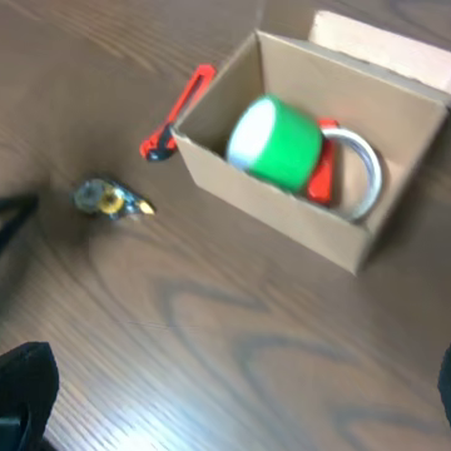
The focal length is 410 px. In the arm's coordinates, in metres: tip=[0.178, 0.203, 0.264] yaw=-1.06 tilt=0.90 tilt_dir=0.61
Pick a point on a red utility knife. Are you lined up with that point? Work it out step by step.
Red utility knife: at (158, 145)
Spot straight below the gripper: (289, 413)
Offset right in the picture: about -0.134 m
Offset up in the picture: about 0.274 m
Picture right, in the arm's axes = (cos(yaw), sin(yaw)) = (cos(-1.06), sin(-1.06)) = (0.489, -0.872)
Picture up, in the arm's axes = (-sin(yaw), cos(yaw)) = (0.872, 0.489)
Move = offset right * picture right + offset up * picture up = -0.134 * (0.489, -0.872) + 0.274 * (0.872, 0.489) = (0.173, 0.251) m
Target = tip + move = (0.178, 0.203) + (0.173, 0.251) = (0.351, 0.454) m
Length of the move = sqrt(0.173^2 + 0.251^2) = 0.305 m
Lined up (within 0.02 m)? 0.305 >= 0.02, so no
